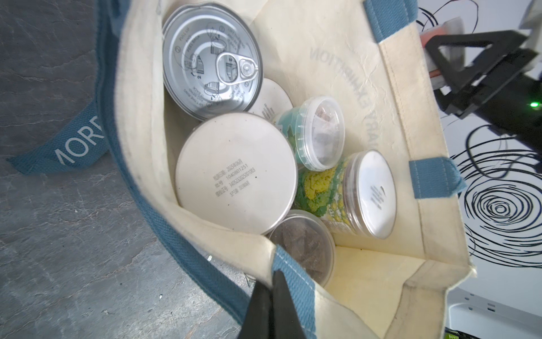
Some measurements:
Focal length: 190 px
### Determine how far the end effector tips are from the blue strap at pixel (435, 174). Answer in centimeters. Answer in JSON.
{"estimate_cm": 19.7}

